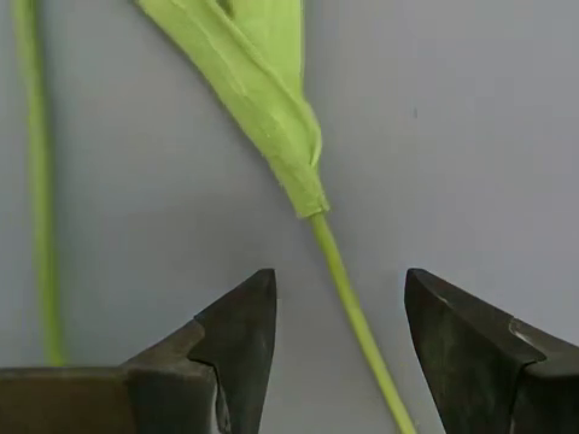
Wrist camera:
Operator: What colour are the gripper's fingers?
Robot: The gripper's fingers are black.
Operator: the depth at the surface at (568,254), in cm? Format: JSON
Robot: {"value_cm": 13.1}
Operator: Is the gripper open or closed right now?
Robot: It's open
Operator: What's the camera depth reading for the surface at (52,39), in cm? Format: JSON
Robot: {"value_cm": 10.2}
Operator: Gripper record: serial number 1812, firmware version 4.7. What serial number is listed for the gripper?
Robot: 1812
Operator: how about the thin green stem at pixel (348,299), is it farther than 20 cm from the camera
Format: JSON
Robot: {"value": false}
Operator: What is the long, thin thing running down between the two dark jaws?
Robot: A stem
